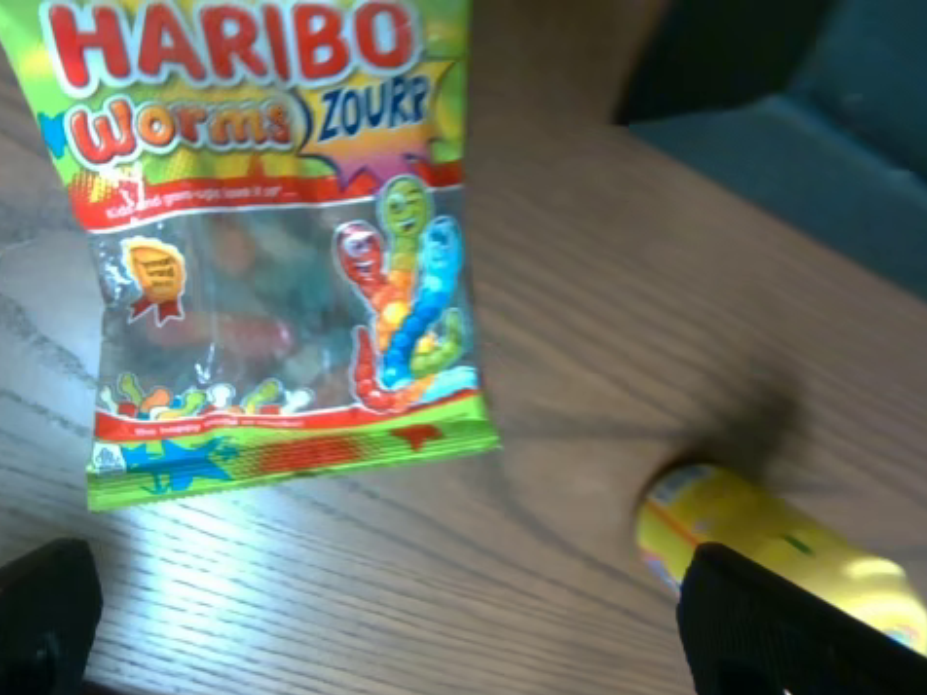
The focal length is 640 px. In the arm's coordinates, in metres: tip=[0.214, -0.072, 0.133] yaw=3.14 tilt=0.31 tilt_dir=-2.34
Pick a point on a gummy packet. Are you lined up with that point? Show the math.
Gummy packet: at (252, 119)
Spot straight below the gripper: (306, 374)
Gap right in the picture ≈ -0.014 m
Gap up in the picture ≈ 0.077 m
Picture right, in the arm's axes = (cos(yaw), sin(yaw)) = (cos(3.14), sin(3.14)) = (-1.000, 0.002)
Picture up, in the arm's axes = (-sin(yaw), cos(yaw)) = (-0.002, -1.000)
Move = gap right × picture right + gap up × picture up = -0.014 × (-1.000, 0.002) + 0.077 × (-0.002, -1.000) = (0.014, -0.077) m
Goal = tip + move = (0.214, -0.072) + (0.014, -0.077) = (0.228, -0.149) m
Length of the move = √(0.014² + (-0.077)²) = 0.078 m
Lined up (within 0.02 m)? 0.078 ≥ 0.02, so no
